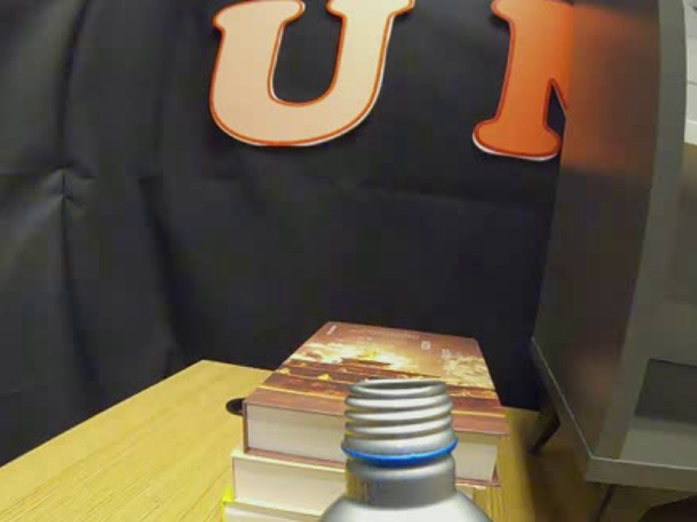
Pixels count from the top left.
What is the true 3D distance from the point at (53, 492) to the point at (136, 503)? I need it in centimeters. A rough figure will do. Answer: Roughly 8 cm in a straight line.
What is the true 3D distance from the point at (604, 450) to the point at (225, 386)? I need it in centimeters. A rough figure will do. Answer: Roughly 53 cm in a straight line.
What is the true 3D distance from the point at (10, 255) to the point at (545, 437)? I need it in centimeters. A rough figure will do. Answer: Roughly 84 cm in a straight line.
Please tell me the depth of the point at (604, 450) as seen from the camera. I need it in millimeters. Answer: About 225 mm from the camera.
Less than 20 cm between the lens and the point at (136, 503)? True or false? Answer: False.
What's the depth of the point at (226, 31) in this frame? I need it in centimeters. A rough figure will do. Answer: 79 cm, roughly.
